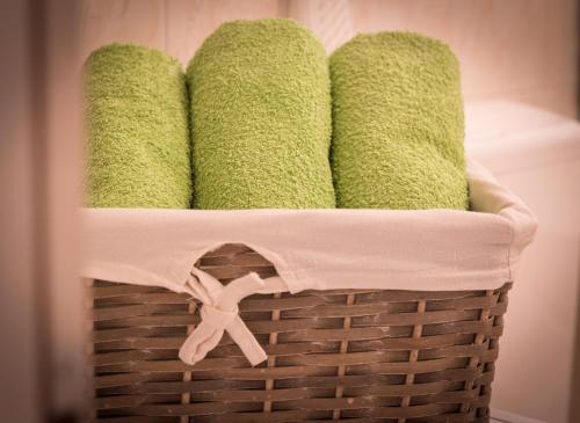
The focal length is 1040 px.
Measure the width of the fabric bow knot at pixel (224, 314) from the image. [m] 0.074 m
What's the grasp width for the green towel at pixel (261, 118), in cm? 11.6 cm
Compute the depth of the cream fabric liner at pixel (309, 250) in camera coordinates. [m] 0.739 m
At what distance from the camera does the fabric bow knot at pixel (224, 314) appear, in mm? 739 mm
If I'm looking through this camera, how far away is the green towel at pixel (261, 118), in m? 0.864 m
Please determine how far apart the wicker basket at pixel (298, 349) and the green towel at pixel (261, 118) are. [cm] 20.3 cm
